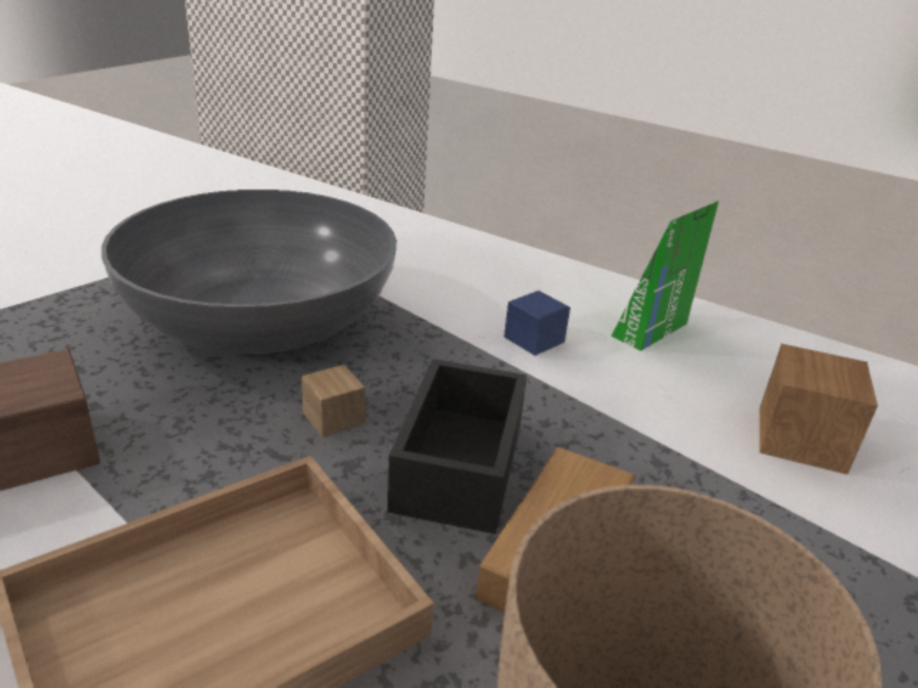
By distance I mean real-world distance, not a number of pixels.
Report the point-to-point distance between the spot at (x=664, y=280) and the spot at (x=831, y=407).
0.138m
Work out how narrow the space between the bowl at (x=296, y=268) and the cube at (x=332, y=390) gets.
0.029m
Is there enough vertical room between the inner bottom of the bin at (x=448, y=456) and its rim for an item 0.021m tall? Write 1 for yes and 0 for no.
1
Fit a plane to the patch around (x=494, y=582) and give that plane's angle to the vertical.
0°
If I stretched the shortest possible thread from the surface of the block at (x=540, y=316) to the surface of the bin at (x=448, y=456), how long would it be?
0.079m
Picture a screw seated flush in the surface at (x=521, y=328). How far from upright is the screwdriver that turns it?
90°
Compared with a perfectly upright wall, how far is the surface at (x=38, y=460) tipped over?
0°
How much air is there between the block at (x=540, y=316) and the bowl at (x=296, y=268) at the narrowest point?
0.080m
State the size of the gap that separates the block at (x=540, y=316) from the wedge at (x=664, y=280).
0.038m
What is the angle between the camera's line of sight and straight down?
59°
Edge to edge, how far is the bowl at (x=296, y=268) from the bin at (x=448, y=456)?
0.062m
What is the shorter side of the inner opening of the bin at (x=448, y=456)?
0.044m
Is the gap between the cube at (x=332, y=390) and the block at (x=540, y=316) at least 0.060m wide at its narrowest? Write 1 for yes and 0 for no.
1
